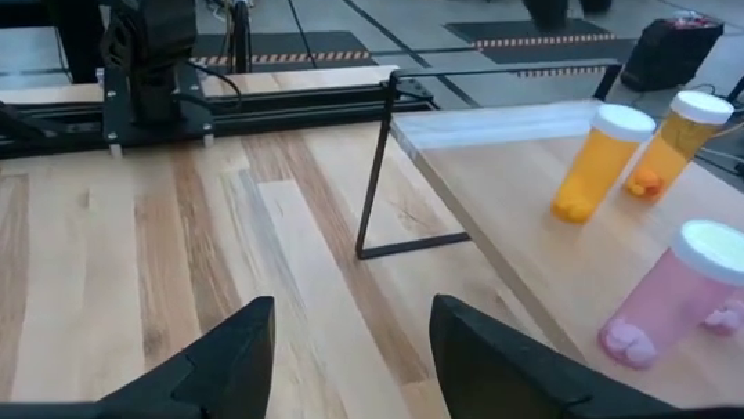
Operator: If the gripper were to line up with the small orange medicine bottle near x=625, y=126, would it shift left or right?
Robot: right
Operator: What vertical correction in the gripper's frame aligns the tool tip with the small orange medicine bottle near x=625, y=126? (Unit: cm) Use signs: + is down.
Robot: -3.1
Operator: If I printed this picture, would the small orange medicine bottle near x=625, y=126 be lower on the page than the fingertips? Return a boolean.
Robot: False
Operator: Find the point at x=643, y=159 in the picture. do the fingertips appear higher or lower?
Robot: Lower
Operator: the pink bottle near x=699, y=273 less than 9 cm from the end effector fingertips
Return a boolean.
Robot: False
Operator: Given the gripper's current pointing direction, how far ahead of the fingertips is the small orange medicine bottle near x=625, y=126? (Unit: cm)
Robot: 12.5
